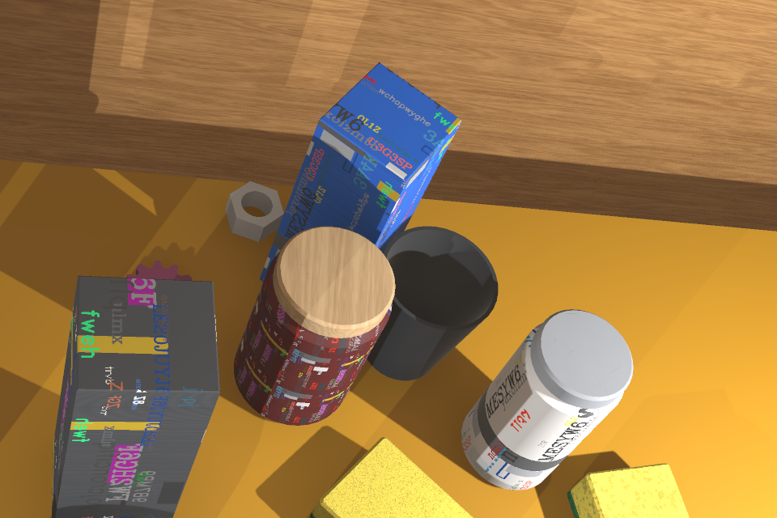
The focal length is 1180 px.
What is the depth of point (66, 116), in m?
1.106
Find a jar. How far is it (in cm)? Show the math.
Position in the image: (546, 399)
Edge pixels: (507, 362), (584, 437)
Size in pixels = √((584 − 507)² + (437 − 362)²) = 107 px
Physical size ≈ 7.1 cm
Distance = focal length × physical size / size in pixels = 1180 × 7.1 / 107 = 78.3 cm
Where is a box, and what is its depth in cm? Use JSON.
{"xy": [368, 162], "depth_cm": 74.9}
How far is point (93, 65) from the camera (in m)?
1.054
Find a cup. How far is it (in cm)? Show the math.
Position in the image: (436, 295)
Edge pixels: (424, 375), (447, 230)
Size in pixels = √((447 − 424)² + (375 − 230)²) = 147 px
Physical size ≈ 11.1 cm
Distance = focal length × physical size / size in pixels = 1180 × 11.1 / 147 = 89.1 cm
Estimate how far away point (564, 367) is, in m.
0.754
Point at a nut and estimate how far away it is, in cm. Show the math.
Position in the image: (259, 201)
Edge pixels: (245, 236), (263, 186)
Size in pixels = √((263 − 245)² + (236 − 186)²) = 53 px
Physical size ≈ 4.3 cm
Distance = focal length × physical size / size in pixels = 1180 × 4.3 / 53 = 95.7 cm
